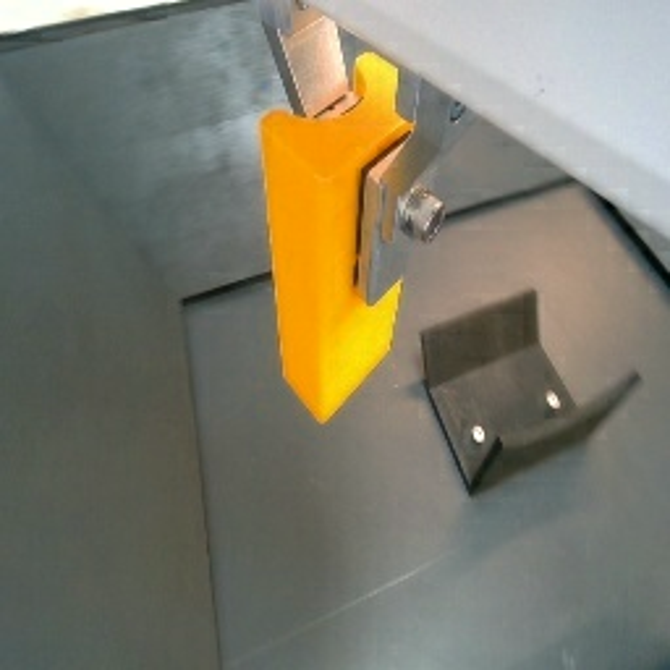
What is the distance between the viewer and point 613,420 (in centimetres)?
36.3

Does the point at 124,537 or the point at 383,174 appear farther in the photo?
the point at 124,537

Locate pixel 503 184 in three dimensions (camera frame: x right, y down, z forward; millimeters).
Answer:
(207, -135, 479)

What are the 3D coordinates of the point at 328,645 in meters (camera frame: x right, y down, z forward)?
(0.001, 0.162, 0.286)

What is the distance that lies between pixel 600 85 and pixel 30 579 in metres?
0.280

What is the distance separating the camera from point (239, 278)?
0.422 metres

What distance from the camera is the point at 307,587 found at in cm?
30.3

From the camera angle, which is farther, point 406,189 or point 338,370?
point 338,370

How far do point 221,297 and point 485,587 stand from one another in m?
0.309

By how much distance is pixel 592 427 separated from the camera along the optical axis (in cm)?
33.3

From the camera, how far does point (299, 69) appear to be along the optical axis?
0.391ft

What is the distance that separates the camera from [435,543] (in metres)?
0.317

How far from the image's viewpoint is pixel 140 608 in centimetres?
25.0

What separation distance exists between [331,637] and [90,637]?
0.499 feet

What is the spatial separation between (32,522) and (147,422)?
0.096 meters

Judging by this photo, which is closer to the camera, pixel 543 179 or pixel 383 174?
pixel 383 174

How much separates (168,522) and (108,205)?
0.237m

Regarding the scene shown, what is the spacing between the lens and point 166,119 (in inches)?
15.50

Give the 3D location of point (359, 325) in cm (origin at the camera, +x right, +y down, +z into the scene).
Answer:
(1.3, -0.4, 16.7)

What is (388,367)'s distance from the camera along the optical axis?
1.269 feet

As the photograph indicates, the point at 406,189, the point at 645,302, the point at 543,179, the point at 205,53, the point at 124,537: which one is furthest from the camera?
the point at 543,179

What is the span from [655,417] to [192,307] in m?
0.443

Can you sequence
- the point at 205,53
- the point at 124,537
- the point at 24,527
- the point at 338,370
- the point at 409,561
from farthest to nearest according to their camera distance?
the point at 205,53
the point at 409,561
the point at 124,537
the point at 24,527
the point at 338,370
